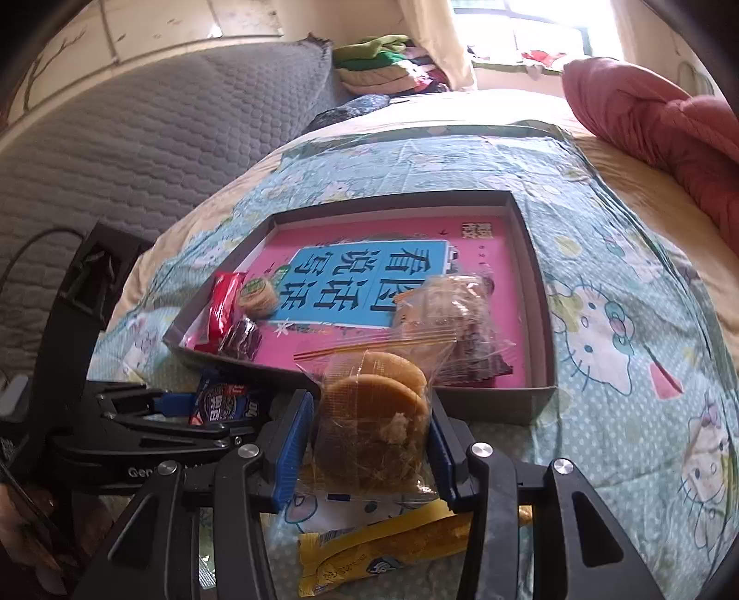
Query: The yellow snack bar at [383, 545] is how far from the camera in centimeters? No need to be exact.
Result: 9cm
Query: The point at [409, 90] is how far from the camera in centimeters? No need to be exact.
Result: 129cm
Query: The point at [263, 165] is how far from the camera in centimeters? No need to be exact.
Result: 70cm
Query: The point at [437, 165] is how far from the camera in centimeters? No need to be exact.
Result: 40cm
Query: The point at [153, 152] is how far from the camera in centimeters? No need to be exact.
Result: 49cm
